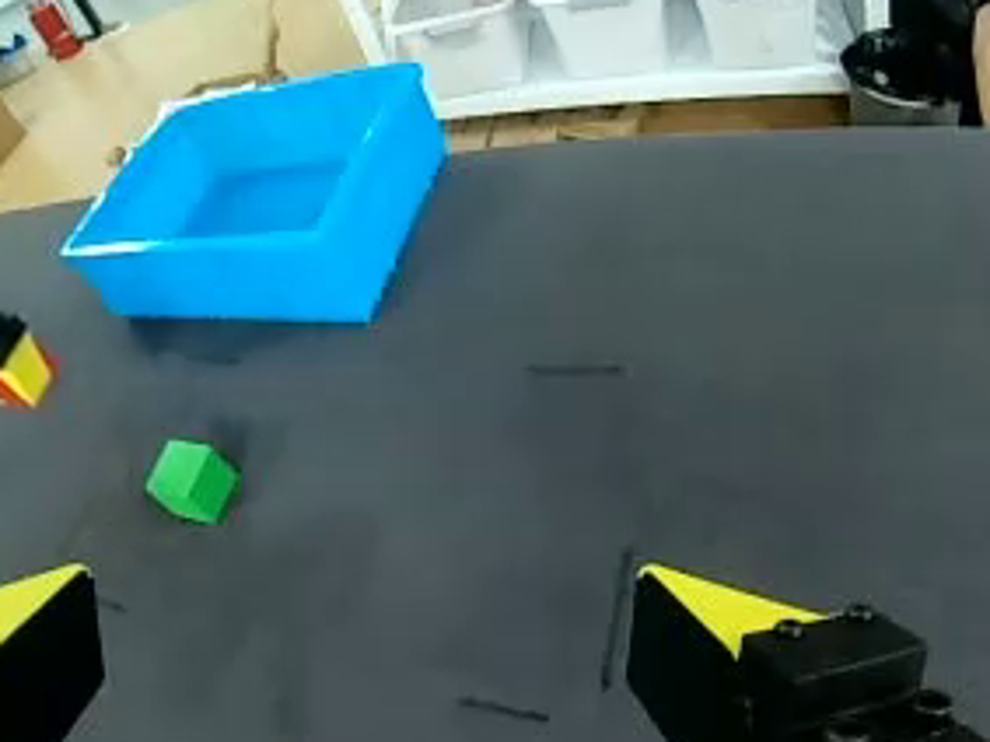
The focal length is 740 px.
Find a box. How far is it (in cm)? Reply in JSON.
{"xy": [257, 253], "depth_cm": 39.7}
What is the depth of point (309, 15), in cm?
263.5
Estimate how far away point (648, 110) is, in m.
1.546
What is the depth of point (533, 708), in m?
0.245
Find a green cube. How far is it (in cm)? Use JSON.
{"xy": [187, 481], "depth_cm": 35.0}
